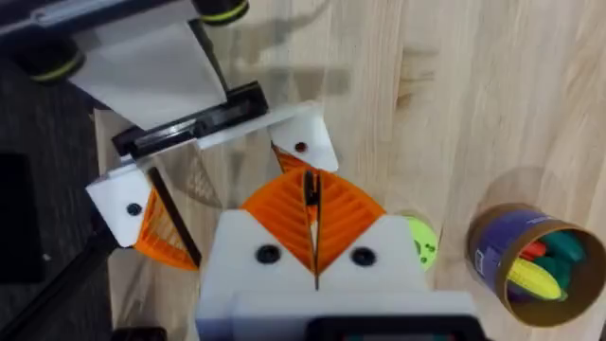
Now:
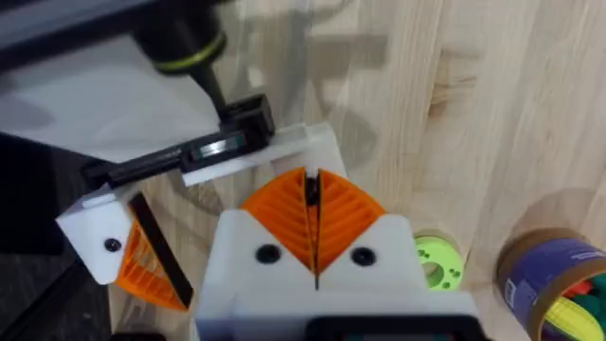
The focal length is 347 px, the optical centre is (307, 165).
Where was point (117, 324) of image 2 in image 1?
[118, 320]
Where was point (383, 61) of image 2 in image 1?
[354, 60]
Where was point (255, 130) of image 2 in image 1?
[255, 101]
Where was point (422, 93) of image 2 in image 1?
[390, 87]
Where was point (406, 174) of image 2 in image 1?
[381, 160]
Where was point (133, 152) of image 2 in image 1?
[157, 119]
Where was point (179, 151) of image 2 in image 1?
[194, 119]
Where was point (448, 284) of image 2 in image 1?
[425, 259]
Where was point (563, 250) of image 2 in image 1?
[520, 218]
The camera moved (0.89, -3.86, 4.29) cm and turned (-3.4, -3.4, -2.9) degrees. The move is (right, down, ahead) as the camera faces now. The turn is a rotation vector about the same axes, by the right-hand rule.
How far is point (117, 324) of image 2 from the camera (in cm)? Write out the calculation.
Same point in image 1: (118, 320)
Lens distortion: small
Corrected for the turn = (118, 320) rotated by (3.4, 3.4, 2.9) degrees = (141, 283)
Disparity in y = 283 − 324 = -41 px
Pixels from centre = 283 − 165 = 118 px
Depth = (focal length × move down − pixels from centre × move ahead) ÷ disparity = (347 × (-3.86) − 118 × 4.29) ÷ (-41) = (-1339.42 − 506.22) ÷ (-41) = -1845.64 ÷ (-41) = 45.0 cm
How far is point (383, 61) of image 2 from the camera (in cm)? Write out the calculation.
Same point in image 1: (354, 60)
Lens distortion: small
Corrected for the turn = (354, 60) rotated by (3.4, 3.4, 2.9) degrees = (382, 39)
Disparity in y = 39 − 61 = -22 px
Pixels from centre = 39 − 165 = -126 px
Depth = (focal length × move down − pixels from centre × move ahead) ÷ disparity = (347 × (-3.86) − (-126) × 4.29) ÷ (-22) = (-1339.42 − (-540.54)) ÷ (-22) = -798.88 ÷ (-22) = 36.3 cm
